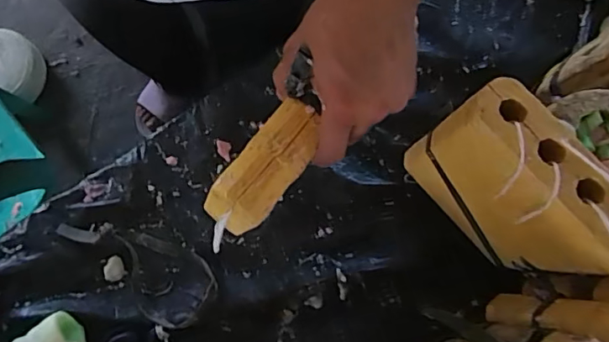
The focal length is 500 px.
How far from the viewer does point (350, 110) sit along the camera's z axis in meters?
0.33

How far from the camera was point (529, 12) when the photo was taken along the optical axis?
0.59 metres

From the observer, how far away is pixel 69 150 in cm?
120.5

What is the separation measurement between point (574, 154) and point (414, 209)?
21.3 cm

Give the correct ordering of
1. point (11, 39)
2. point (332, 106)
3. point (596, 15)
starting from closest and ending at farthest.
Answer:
point (332, 106)
point (596, 15)
point (11, 39)

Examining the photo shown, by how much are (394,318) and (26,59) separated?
1082 mm

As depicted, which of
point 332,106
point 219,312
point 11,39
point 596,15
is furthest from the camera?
point 11,39

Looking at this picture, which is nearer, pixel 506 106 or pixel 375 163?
pixel 506 106

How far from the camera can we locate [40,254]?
50.8 centimetres

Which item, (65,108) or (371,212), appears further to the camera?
(65,108)

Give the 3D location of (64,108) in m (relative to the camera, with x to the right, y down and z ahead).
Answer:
(-0.602, -0.156, 1.230)

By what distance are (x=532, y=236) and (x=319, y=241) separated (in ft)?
0.67

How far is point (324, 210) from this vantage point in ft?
1.76

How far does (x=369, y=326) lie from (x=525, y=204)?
0.21 metres

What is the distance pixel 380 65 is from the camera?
33.0 cm

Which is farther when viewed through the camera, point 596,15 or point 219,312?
point 596,15

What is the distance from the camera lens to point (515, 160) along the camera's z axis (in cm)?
35.6

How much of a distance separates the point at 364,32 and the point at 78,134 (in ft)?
3.59

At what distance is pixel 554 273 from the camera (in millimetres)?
449

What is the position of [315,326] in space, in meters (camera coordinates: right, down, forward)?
(0.010, 0.153, 0.519)

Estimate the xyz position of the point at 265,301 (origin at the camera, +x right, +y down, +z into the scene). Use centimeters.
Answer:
(-4.1, 13.0, 52.2)

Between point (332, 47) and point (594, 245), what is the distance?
22.5 centimetres

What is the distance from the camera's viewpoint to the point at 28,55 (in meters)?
1.18
